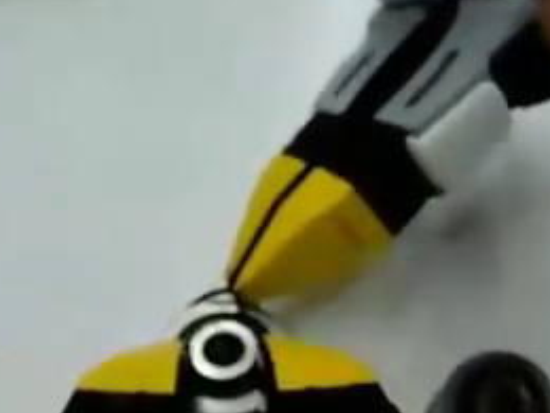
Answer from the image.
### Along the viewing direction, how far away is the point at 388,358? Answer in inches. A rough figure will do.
It's roughly 6 in from the lens.

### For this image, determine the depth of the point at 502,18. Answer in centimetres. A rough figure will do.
It's 12 cm away.

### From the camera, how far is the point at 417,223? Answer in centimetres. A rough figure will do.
19 cm from the camera.

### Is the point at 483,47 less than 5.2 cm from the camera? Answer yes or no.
no

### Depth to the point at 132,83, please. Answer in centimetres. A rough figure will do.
Approximately 29 cm.

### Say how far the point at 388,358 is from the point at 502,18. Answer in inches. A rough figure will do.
Just about 5 in.

